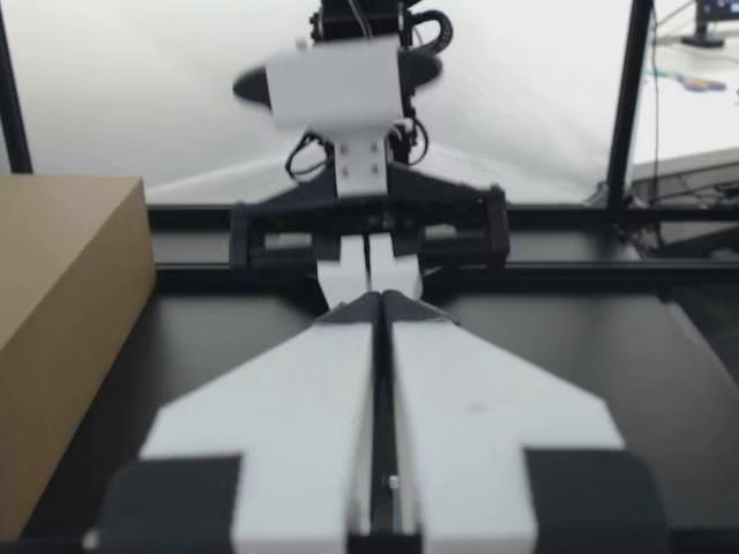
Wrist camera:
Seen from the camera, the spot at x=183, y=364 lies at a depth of 651 mm.
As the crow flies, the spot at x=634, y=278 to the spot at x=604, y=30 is 307 mm.
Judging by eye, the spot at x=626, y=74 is 833 mm from the camera.
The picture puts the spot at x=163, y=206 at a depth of 928 mm.
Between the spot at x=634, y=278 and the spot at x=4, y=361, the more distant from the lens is the spot at x=634, y=278.
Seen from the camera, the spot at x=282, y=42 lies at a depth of 921 mm.
